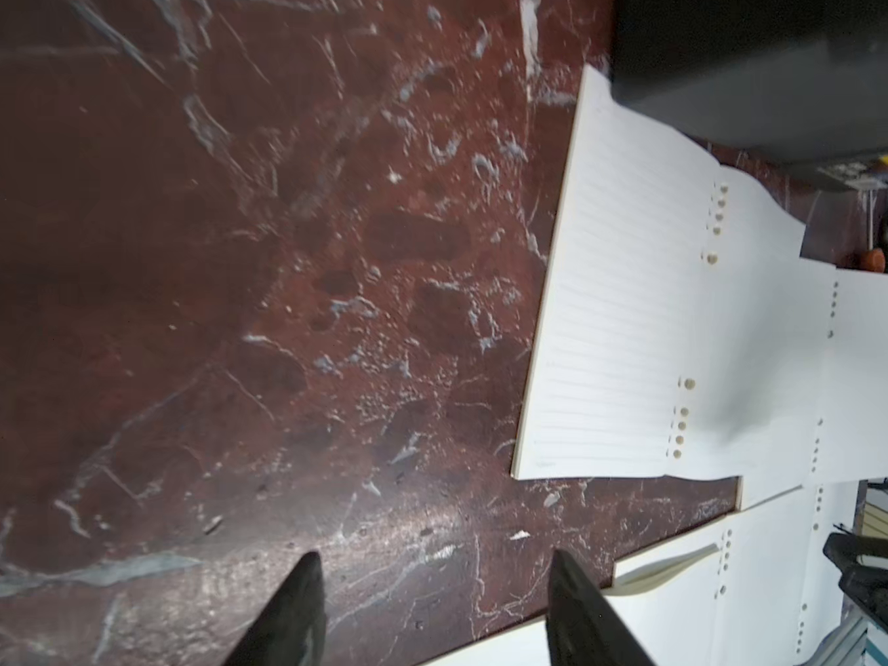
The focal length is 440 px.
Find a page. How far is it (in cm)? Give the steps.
Location: (879, 305)
Endpoints: (858, 479), (884, 275)
Size in the image = √((884 - 858)² + (479 - 275)²) = 206 px
Physical size ≈ 21.2 cm
Distance = focal length · physical size / size in the image = 440 · 21.2 / 206 = 45.3 cm
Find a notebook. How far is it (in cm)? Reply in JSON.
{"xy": [709, 343], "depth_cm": 32.7}
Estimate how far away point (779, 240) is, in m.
0.370
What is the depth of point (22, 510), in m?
0.130
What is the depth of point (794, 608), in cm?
47.3
